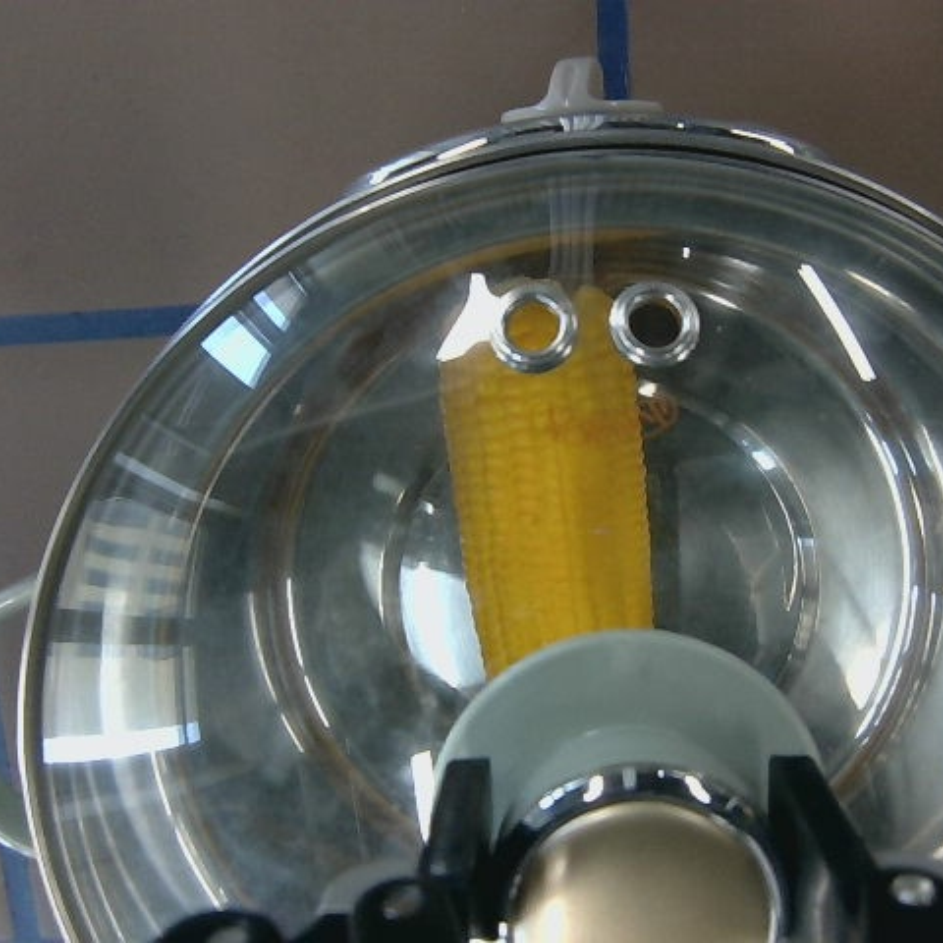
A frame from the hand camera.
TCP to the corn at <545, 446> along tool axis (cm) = 6.3
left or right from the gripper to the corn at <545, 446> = left
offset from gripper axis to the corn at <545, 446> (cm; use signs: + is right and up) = -1.6, 5.9
